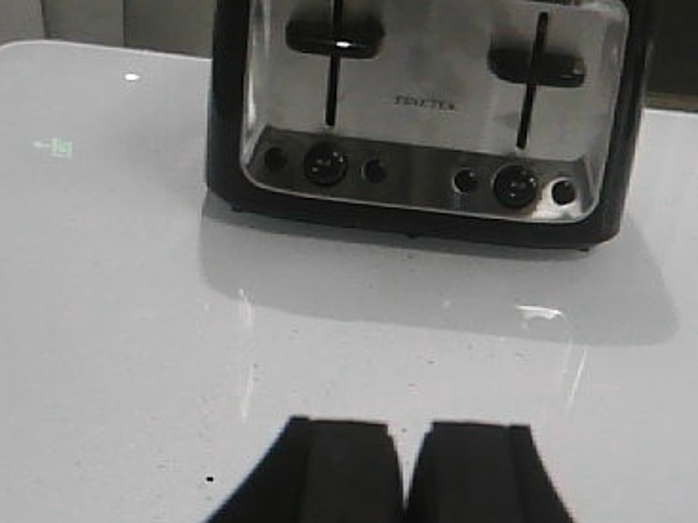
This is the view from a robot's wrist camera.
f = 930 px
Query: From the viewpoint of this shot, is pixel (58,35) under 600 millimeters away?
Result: No
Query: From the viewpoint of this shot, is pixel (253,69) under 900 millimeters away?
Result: Yes
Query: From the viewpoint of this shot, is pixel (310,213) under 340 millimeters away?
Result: No
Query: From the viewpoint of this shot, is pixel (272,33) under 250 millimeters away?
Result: No
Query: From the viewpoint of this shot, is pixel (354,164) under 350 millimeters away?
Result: No
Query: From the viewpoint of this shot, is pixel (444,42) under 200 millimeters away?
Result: No
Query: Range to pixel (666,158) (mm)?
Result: 783
